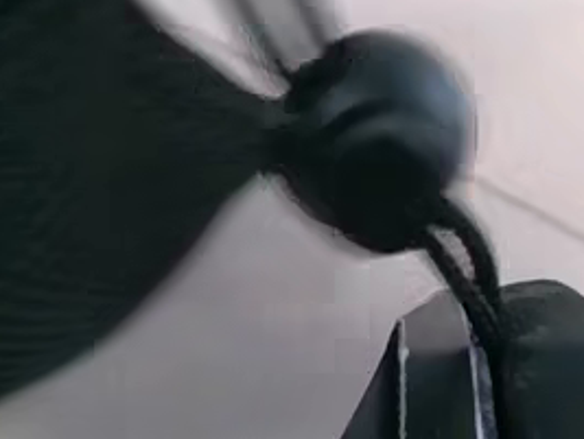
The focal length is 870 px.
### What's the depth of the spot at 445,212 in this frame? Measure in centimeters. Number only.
8.0

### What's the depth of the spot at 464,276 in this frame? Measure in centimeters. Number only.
8.1

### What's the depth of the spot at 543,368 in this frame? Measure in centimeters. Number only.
6.9

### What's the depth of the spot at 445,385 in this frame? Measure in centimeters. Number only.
7.0

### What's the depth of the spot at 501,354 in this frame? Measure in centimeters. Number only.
7.3

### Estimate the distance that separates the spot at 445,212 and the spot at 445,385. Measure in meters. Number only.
0.017

